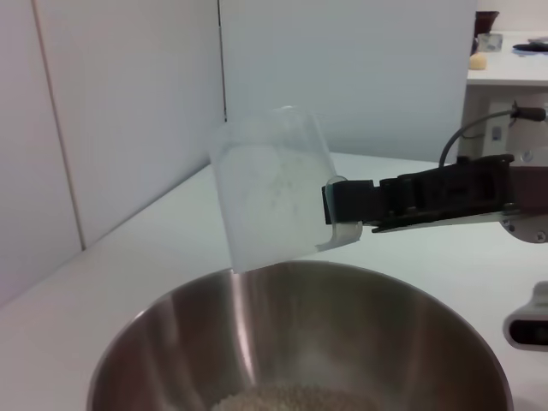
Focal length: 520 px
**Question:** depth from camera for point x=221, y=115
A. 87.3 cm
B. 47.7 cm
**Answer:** A.

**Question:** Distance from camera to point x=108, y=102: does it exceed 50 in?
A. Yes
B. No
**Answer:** B.

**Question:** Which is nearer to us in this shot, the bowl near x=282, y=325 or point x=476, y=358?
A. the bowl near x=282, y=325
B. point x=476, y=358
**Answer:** B.

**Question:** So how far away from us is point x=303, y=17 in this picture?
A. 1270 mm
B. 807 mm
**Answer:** B.

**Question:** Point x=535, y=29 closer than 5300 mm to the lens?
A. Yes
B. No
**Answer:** A.

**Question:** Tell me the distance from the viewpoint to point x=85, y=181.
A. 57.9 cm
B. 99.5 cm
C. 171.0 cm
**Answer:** A.

